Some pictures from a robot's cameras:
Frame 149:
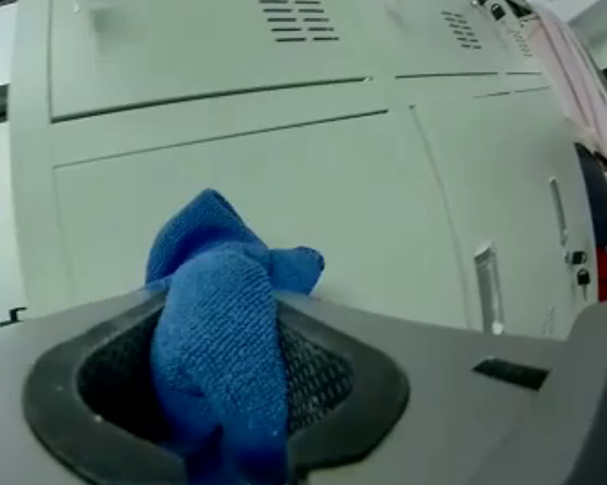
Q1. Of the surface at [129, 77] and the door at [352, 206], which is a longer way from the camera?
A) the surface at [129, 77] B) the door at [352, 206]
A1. B)

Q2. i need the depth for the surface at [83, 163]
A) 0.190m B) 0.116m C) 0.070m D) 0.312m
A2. B)

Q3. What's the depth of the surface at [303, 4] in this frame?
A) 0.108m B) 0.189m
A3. B)

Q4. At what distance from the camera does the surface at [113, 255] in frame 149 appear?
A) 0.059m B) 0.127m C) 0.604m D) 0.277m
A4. B)

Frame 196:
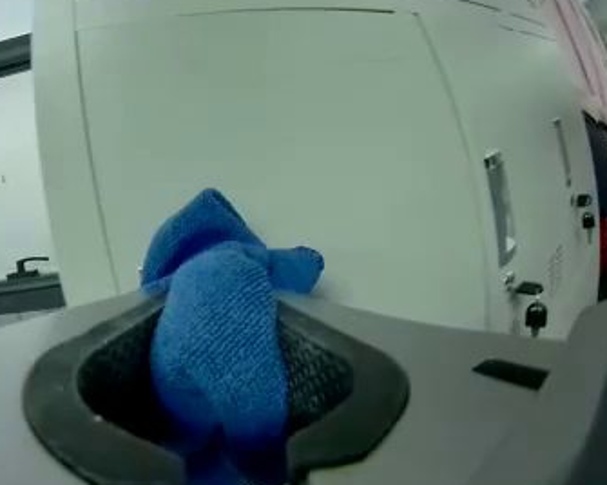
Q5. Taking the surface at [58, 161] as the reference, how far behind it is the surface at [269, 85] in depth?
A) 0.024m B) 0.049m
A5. B)

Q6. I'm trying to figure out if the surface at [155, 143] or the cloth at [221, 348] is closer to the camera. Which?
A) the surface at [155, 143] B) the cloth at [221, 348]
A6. B)

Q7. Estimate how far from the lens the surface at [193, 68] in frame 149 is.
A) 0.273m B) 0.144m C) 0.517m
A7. B)

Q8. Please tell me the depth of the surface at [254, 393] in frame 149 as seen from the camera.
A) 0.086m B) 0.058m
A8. A)

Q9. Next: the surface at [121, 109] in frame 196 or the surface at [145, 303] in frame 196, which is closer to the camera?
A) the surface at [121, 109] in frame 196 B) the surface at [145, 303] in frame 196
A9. B)

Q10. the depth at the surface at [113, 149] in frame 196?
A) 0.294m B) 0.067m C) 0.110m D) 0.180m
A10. C)

